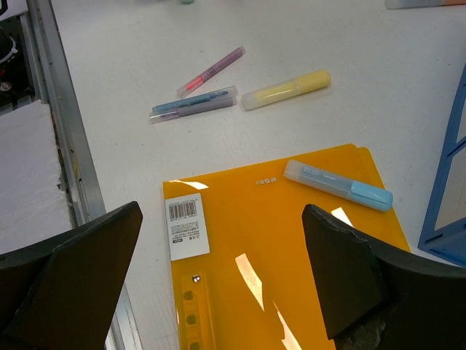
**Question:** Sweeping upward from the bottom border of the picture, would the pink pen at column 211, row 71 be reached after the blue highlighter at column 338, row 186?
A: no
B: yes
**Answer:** B

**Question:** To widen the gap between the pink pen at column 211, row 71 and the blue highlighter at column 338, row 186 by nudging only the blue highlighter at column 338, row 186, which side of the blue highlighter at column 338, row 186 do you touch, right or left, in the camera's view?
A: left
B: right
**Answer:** A

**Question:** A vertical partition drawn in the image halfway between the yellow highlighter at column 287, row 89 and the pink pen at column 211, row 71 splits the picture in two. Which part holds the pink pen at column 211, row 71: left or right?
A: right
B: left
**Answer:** B

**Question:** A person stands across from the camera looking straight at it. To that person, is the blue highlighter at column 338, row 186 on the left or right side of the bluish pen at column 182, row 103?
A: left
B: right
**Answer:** A

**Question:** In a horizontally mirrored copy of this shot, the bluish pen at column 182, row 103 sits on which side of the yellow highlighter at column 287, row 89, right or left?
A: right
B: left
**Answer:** A

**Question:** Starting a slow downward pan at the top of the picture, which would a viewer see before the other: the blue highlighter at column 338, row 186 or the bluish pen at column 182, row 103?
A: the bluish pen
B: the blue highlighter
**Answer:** A

